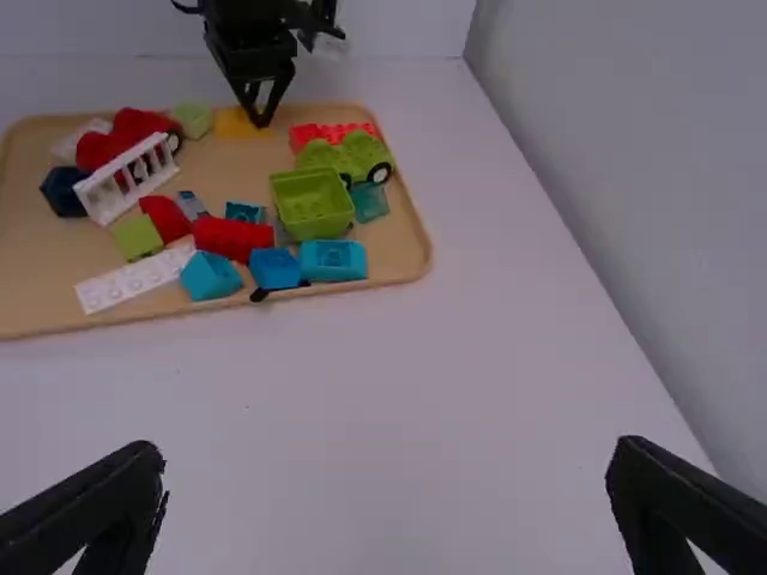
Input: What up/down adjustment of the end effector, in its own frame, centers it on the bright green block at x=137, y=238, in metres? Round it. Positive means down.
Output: 0.06
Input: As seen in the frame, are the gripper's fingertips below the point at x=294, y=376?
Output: yes
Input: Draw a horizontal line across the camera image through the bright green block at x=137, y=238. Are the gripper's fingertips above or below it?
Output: below
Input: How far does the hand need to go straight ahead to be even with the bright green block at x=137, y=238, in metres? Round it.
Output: 0.30
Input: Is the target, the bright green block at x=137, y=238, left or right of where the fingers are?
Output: left
